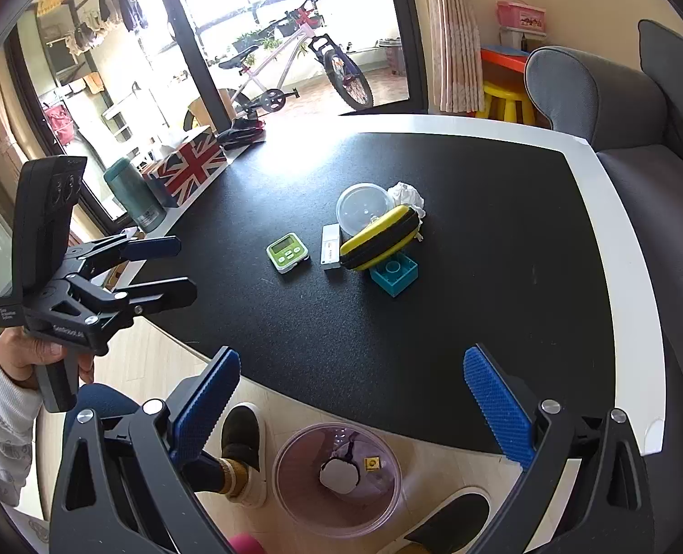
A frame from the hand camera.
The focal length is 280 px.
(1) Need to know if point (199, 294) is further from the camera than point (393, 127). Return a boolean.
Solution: false
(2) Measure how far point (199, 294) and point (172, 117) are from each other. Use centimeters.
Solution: 313.5 cm
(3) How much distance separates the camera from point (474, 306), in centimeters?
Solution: 22.2 cm
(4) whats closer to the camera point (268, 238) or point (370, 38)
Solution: point (268, 238)
